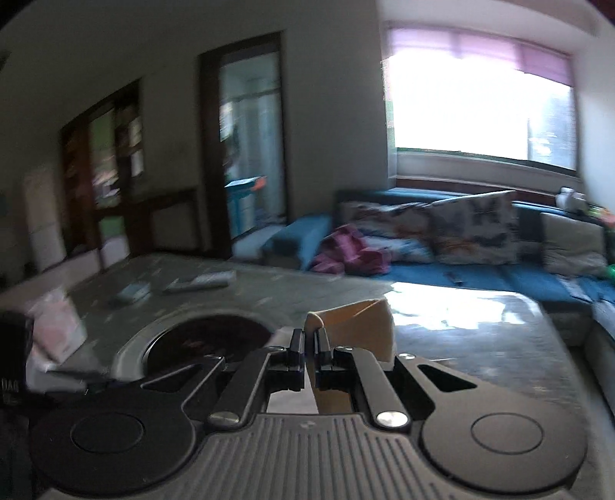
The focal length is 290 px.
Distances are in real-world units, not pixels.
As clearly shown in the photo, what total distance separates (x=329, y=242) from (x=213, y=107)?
1.704 m

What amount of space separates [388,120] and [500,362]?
188.5 cm

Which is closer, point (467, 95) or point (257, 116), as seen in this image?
point (467, 95)

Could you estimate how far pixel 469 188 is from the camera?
6.497 feet

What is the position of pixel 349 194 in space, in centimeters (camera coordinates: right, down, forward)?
(29.2, -51.0, 196.8)

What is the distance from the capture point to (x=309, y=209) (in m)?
2.189

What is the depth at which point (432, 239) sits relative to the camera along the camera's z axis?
5.637 ft

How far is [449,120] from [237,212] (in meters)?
2.589

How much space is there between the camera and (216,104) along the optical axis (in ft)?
7.215

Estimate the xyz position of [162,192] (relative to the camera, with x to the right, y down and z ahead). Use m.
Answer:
(-1.454, -0.738, 2.500)

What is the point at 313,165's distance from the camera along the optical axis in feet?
6.779

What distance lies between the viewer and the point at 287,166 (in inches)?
84.04

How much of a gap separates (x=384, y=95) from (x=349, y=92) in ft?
0.837

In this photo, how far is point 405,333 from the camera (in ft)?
1.479

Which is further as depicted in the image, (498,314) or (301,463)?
(498,314)

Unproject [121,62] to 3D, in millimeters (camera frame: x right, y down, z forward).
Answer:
(-2099, -2278, 2023)

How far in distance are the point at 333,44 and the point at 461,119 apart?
1396mm

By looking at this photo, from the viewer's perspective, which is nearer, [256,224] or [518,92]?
[518,92]

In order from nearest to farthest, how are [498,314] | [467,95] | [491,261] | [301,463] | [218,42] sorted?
[301,463], [498,314], [491,261], [218,42], [467,95]

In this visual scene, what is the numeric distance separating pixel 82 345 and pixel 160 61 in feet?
9.266

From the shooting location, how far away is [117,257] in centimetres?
299.4

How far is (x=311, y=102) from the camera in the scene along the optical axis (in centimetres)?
188.3

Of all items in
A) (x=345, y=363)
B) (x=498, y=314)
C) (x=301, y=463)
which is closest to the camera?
(x=301, y=463)
